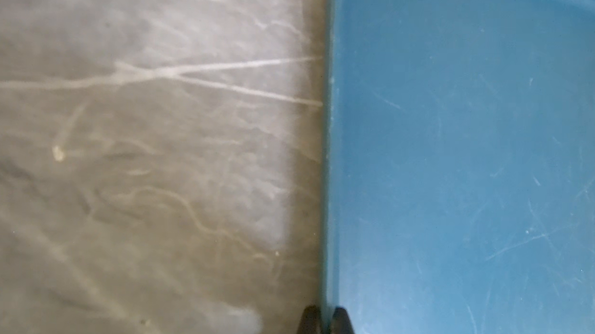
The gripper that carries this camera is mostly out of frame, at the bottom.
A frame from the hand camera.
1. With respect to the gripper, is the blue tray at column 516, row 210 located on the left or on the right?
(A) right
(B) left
A
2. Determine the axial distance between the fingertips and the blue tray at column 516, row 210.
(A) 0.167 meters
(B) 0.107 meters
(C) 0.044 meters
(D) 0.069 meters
C
